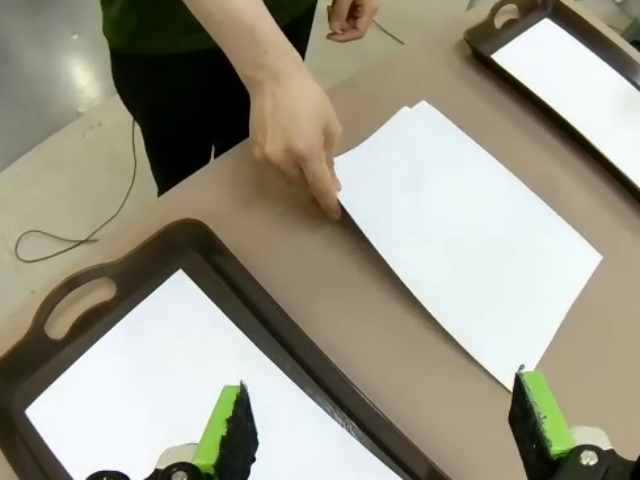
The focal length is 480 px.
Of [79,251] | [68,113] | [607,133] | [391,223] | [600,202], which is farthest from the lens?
[68,113]

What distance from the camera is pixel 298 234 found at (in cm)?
47.1

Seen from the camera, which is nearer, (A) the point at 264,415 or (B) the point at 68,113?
(A) the point at 264,415

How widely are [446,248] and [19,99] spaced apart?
5.984 ft

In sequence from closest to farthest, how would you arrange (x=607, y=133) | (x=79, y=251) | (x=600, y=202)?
(x=600, y=202)
(x=607, y=133)
(x=79, y=251)

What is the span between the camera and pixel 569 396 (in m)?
0.42

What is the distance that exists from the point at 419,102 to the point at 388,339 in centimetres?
30.1

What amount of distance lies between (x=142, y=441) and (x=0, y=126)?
66.78 inches

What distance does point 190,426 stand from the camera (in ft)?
1.24

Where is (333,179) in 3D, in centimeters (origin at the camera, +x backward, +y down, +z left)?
(-46.4, -6.0, -1.3)

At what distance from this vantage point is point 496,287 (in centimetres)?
46.6

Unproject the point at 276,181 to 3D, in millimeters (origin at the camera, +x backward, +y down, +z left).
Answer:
(-496, -61, 47)

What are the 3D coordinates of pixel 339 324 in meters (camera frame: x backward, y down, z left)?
(-0.435, 0.078, -0.017)

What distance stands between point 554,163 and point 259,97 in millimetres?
378

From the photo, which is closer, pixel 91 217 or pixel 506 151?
pixel 506 151

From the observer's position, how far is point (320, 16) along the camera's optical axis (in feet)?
6.13

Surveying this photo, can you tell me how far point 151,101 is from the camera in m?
0.69

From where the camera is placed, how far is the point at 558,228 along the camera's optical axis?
50.7 centimetres

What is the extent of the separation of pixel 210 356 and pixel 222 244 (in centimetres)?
10.2

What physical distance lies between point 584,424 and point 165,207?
1.596 feet

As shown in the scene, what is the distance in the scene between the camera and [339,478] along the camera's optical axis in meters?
0.37

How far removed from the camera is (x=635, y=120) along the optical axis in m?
0.61

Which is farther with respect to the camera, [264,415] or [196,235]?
[196,235]
